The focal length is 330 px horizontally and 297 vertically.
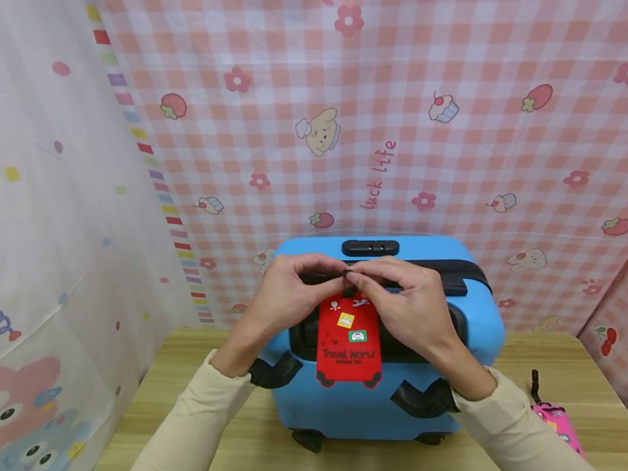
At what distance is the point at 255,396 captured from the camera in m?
0.649

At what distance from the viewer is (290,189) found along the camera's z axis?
21.84 inches

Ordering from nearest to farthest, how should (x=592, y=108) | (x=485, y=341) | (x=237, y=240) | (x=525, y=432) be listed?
(x=525, y=432) → (x=485, y=341) → (x=592, y=108) → (x=237, y=240)

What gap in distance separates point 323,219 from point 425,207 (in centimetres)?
18.2

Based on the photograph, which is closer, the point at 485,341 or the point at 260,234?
the point at 485,341

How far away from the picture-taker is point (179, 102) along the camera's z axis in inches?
18.41

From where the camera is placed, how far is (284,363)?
0.368m

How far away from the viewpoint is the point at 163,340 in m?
0.813

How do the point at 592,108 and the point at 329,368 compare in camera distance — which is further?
the point at 592,108

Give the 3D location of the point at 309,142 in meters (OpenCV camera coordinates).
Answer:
(-0.006, -0.156, 0.494)

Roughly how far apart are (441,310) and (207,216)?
0.453 m

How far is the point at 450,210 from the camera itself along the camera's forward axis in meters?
0.562

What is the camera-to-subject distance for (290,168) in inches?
20.70

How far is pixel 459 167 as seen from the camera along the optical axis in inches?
19.95

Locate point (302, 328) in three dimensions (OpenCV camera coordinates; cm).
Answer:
(-1.3, 11.8, 37.4)

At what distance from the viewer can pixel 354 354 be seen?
338 mm

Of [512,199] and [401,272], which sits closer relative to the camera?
[401,272]

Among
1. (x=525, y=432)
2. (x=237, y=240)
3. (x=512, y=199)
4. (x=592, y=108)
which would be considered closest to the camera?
(x=525, y=432)

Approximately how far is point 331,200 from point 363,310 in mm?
268

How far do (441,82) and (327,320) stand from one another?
38.2cm

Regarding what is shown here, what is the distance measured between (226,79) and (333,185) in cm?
23.3

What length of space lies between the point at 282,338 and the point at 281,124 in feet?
1.069

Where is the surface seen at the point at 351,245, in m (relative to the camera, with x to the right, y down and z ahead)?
(0.054, 0.016, 0.461)
